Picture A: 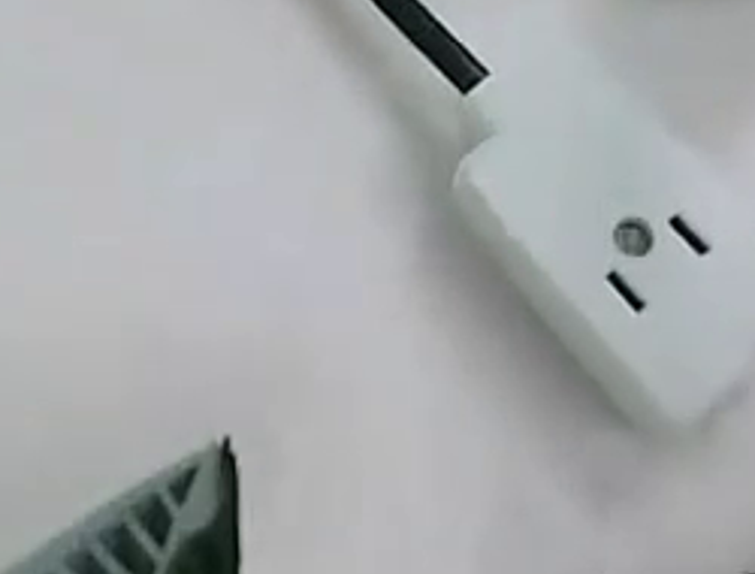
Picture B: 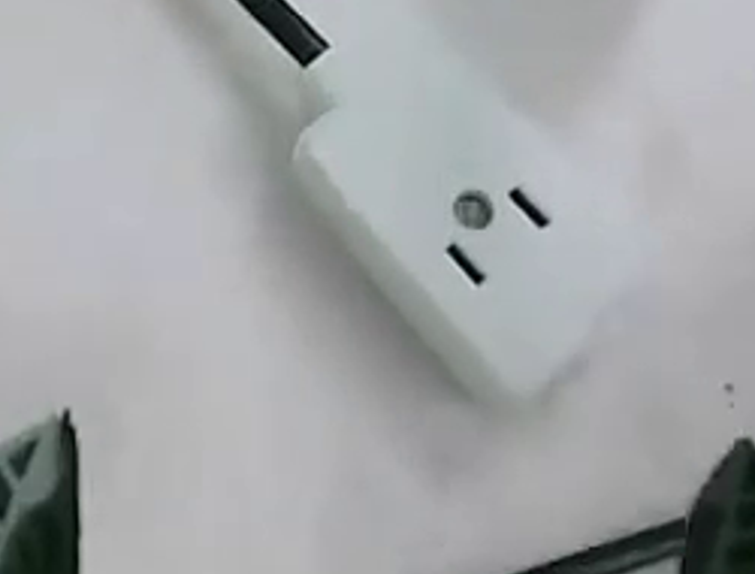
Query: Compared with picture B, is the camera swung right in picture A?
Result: no
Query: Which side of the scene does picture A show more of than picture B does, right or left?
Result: left
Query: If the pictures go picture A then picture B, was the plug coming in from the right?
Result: yes
